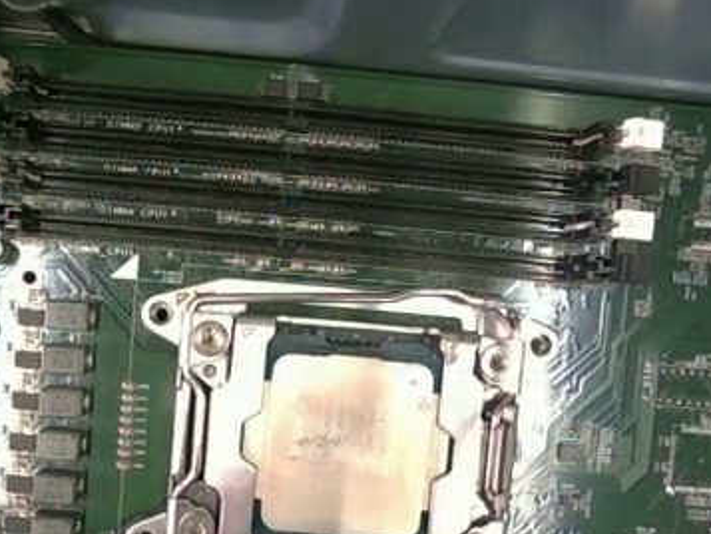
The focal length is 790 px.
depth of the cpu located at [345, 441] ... 0.187m
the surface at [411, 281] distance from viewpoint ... 0.199m
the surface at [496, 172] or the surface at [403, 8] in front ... the surface at [403, 8]
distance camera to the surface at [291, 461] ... 0.186m
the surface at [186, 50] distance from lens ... 0.196m
